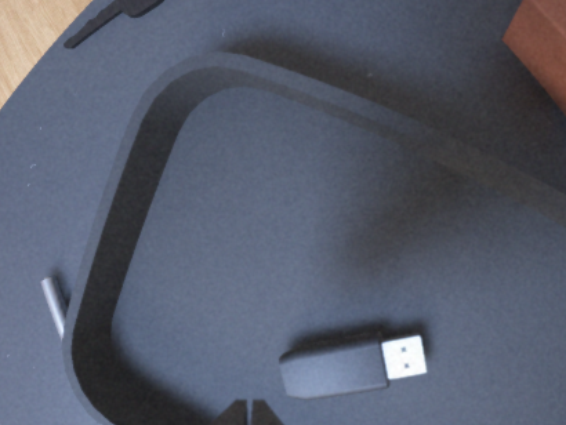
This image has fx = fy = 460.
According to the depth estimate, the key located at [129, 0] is 16 cm from the camera.
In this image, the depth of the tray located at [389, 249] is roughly 14 cm.
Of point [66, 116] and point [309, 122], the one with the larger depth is point [66, 116].
